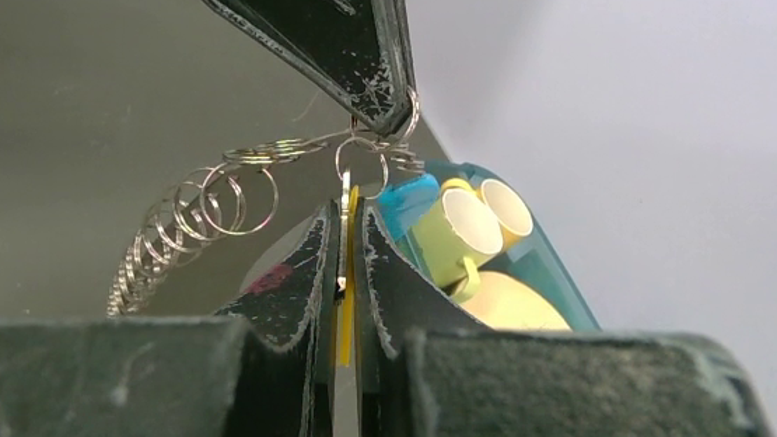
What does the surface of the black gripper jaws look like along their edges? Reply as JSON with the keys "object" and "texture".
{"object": "black gripper jaws", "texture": "scratched and worn"}
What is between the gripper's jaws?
a thin silver and yellow item
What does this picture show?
Worn black gripper jaws hold a thin silver and yellow item near a string of linked metal rings, with a teal container of yellow and green mugs behind.
